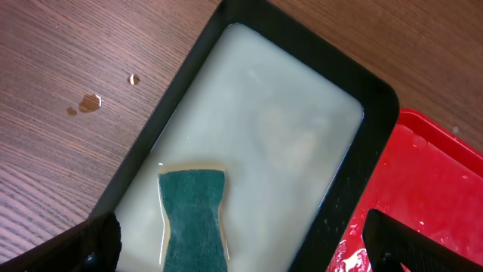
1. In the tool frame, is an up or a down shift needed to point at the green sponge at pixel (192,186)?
Down.
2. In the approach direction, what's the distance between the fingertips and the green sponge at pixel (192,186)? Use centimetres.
8.8 cm.
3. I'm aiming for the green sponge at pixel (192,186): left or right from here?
Left.
